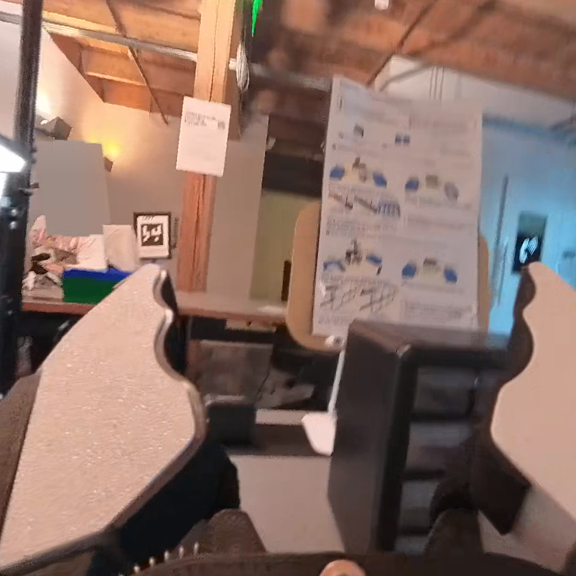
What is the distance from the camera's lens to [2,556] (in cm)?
6.2

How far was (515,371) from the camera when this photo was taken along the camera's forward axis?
3.67 inches

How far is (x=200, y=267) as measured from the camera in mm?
2910

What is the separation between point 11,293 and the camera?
79.4cm

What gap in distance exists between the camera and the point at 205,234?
292.2 centimetres

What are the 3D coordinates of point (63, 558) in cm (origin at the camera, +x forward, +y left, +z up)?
(6.1, 2.8, -3.5)

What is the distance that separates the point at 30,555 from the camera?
0.06 meters

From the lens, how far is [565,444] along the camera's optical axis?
0.210 feet

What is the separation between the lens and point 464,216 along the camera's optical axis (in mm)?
724

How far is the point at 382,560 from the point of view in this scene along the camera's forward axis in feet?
0.17
